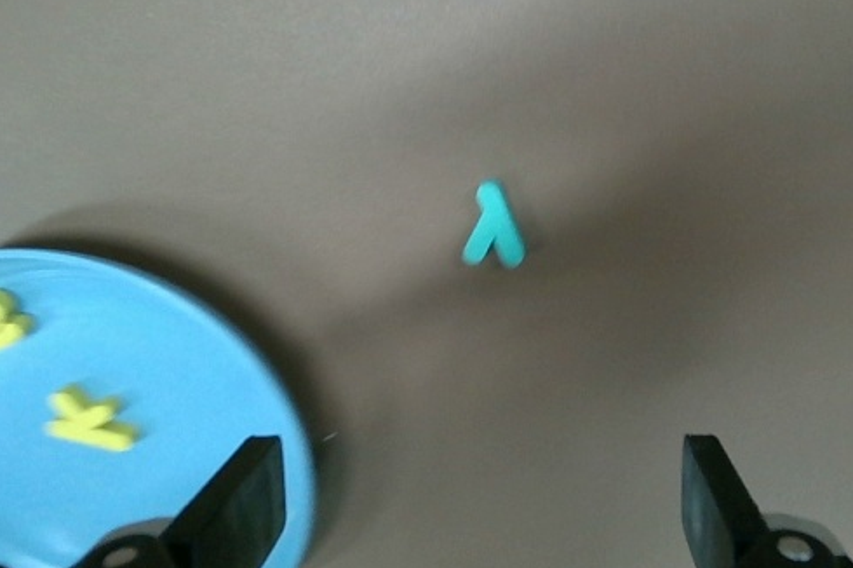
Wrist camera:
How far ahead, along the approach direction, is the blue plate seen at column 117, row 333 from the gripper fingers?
4.3 inches
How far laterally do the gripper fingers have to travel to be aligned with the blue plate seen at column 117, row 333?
left 6.2 inches
